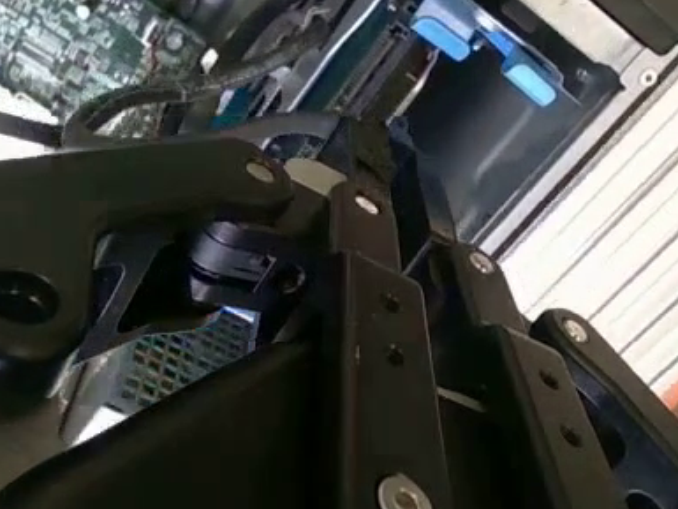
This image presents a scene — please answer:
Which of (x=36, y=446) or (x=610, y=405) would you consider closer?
(x=36, y=446)

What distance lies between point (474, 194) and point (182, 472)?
0.613 ft

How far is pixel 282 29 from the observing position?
23.7 centimetres

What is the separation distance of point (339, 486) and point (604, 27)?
0.151 m

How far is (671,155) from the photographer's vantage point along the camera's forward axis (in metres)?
0.386

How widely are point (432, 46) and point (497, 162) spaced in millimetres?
63

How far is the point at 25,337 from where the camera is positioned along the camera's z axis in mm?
66

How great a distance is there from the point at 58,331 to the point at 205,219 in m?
0.033

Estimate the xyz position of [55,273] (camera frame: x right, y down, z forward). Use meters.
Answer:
(-0.029, 0.002, 0.073)

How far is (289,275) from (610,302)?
0.378 m

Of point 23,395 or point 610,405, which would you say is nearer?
point 23,395

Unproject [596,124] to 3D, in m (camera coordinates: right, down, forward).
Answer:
(0.073, -0.037, 0.192)

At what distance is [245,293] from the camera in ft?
0.356

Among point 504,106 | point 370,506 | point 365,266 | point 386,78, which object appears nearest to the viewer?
point 370,506

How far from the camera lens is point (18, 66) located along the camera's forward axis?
318 millimetres

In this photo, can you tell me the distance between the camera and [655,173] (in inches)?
15.44

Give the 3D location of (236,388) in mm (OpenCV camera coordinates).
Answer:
(-11, 15, 79)

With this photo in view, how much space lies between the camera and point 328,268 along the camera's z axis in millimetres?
95

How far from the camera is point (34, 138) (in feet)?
0.669

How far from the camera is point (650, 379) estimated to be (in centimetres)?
48.2

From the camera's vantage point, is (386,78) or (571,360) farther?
(386,78)

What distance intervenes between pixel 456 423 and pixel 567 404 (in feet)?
0.048

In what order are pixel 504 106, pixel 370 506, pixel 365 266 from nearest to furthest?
pixel 370 506
pixel 365 266
pixel 504 106
